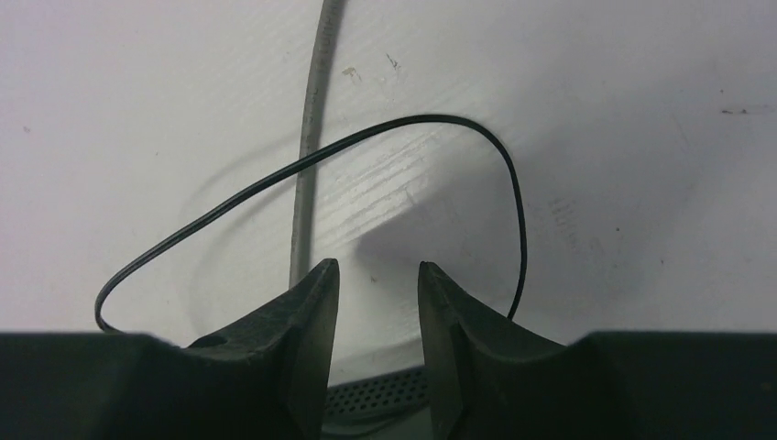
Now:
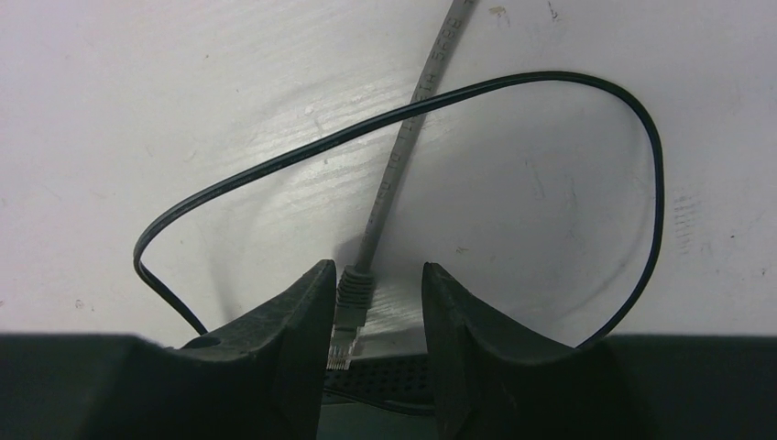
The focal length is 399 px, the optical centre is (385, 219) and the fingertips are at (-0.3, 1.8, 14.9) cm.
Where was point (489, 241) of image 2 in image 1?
[395, 268]
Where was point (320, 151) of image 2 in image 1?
[246, 198]
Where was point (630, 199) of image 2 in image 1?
[507, 212]
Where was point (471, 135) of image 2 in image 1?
[356, 178]
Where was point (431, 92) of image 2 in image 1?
[313, 149]
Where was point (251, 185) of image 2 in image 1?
[204, 246]
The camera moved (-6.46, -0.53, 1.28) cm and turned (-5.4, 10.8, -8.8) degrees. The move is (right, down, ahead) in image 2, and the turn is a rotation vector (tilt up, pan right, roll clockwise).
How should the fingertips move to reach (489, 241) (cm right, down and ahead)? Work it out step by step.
In image 1: (395, 268)
Lens distortion: small
With the camera's turn undone = (395, 268) rotated by (5.4, -10.8, 8.8) degrees = (315, 226)
Shift in x = 315 − 489 = -174 px
Pixels from centre = 315 − 385 = -70 px
Depth = (focal length × move right − pixels from centre × move ahead) / shift = (399 × (-6.46) − (-70) × 1.28) / (-174) = (-2577.54 − (-89.6)) / (-174) = -2487.94 / (-174) = 14.3 cm
Right of the camera = (x − centre x) × depth / focal length = (489 − 385) × 14.3 / 399 = 3.7 cm
Down from the camera = (y − centre y) × depth / focal length = (241 − 219) × 14.3 / 399 = 0.8 cm
Offset = (right, down, depth) − fingertips = (3.7, 0.8, 14.3) − (-0.3, 1.8, 14.9) = (4.0, -1.0, -0.6) cm
Between the fingers? maybe
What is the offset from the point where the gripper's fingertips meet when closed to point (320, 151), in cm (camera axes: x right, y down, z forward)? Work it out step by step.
In image 1: (246, 198)
Lens distortion: small
With the camera's turn undone = (246, 198) rotated by (5.4, -10.8, 8.8) degrees = (161, 127)
Shift in x = 161 − 320 = -159 px
Pixels from centre = 161 − 385 = -224 px
Depth = (focal length × move right − pixels from centre × move ahead) / shift = (399 × (-6.46) − (-224) × 1.28) / (-159) = (-2577.54 − (-286.72)) / (-159) = -2290.82 / (-159) = 14.4 cm
Right of the camera = (x − centre x) × depth / focal length = (320 − 385) × 14.4 / 399 = -2.3 cm
Down from the camera = (y − centre y) × depth / focal length = (151 − 219) × 14.4 / 399 = -2.5 cm
Offset = (right, down, depth) − fingertips = (-2.3, -2.5, 14.4) − (-0.3, 1.8, 14.9) = (-2.0, -4.3, -0.5) cm
Between the fingers? no
